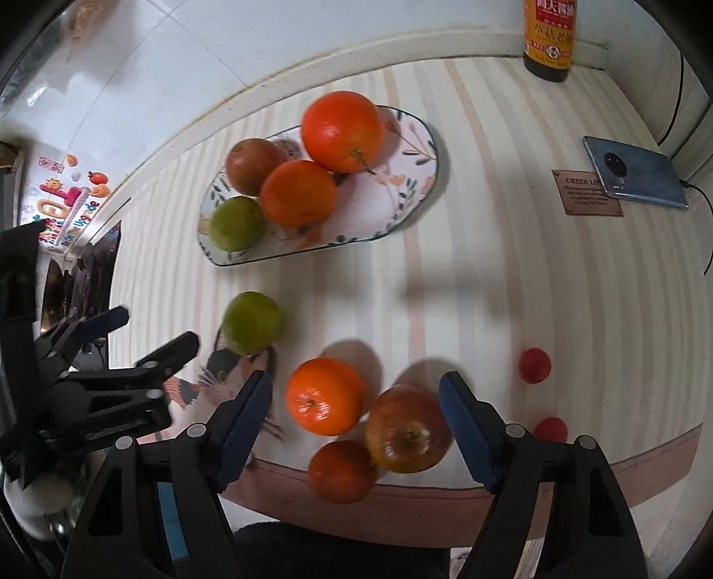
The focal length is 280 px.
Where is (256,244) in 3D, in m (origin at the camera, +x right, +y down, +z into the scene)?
(-0.100, -0.060, 0.265)

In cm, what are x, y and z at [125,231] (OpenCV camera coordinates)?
(-51.4, -16.2, 44.3)

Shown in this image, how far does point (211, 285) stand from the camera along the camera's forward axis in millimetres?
299

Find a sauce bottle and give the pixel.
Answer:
(548, 40)

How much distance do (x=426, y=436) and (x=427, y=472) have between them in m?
0.074

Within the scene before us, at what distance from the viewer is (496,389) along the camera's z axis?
184 mm

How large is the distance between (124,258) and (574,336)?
717 mm

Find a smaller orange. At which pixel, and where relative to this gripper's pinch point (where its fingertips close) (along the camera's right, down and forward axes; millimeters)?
(340, 469), offset (-11, 81, 41)

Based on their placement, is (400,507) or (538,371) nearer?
(538,371)

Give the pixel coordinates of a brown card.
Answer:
[584, 193]

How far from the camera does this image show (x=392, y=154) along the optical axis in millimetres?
230

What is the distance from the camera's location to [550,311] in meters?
0.176

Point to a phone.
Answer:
(637, 177)

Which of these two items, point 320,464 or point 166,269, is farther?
point 166,269

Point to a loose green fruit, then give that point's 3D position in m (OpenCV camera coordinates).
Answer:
[251,322], at (-0.086, 0.016, 0.218)

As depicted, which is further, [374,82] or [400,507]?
[374,82]

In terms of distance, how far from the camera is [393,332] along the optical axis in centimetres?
21.8

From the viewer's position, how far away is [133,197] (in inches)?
17.94

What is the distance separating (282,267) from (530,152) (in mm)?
271

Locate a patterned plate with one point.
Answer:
(383,200)

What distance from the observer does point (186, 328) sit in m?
0.307

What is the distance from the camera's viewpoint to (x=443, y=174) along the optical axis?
221 millimetres

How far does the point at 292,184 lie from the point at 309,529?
1.090 feet
